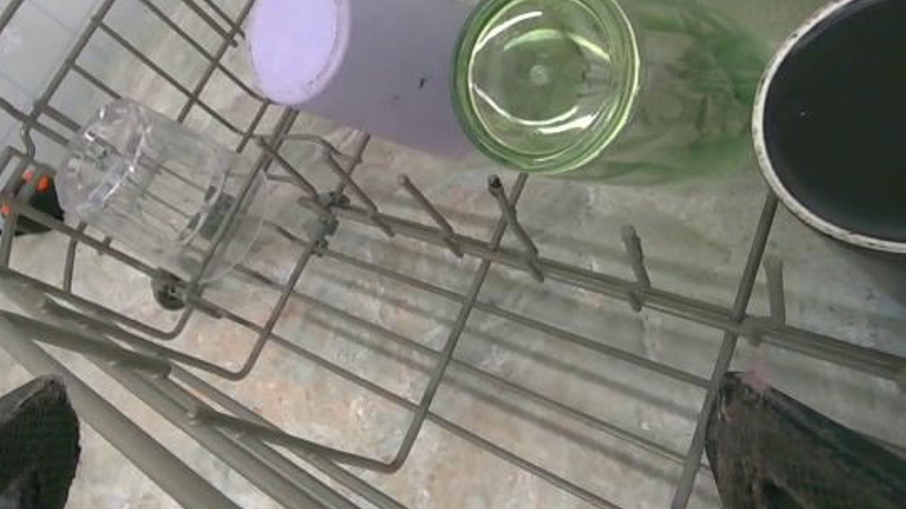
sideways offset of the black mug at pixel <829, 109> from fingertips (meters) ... right 0.120
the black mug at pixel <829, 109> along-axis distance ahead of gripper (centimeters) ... 9.8
